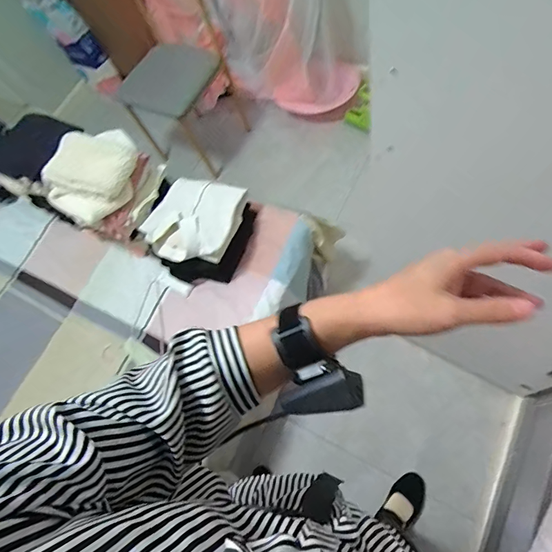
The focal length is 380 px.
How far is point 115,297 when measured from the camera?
1.38 meters

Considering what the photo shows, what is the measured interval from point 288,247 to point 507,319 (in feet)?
2.92

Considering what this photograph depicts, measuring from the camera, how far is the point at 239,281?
121.4 cm

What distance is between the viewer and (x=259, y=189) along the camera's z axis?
1.75 m

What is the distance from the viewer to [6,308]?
148.9 centimetres

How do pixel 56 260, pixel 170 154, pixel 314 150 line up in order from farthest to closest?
pixel 170 154
pixel 314 150
pixel 56 260

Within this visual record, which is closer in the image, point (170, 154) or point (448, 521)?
point (448, 521)

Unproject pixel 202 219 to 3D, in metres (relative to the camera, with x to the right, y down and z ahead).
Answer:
(-0.217, -0.168, 1.129)

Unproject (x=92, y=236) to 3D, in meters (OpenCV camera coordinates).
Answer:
(-0.673, -0.145, 1.403)

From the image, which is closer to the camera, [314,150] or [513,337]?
[513,337]

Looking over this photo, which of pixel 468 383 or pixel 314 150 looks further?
pixel 314 150

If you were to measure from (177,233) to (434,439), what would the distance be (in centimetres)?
102.3

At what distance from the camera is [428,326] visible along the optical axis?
286 millimetres

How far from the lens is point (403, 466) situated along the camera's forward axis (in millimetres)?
1210

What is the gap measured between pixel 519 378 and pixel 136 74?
2.00 meters

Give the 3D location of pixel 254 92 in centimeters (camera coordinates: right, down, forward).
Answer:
(-10.8, -94.1, 196.1)

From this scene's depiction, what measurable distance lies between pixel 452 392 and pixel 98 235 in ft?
4.32

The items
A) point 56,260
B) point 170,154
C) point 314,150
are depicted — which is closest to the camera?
point 56,260

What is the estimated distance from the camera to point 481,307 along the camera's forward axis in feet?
0.91

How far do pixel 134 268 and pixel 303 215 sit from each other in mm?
611

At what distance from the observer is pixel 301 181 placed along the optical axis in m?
1.75

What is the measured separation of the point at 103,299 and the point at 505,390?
1.37 m

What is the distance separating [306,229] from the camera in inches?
44.60
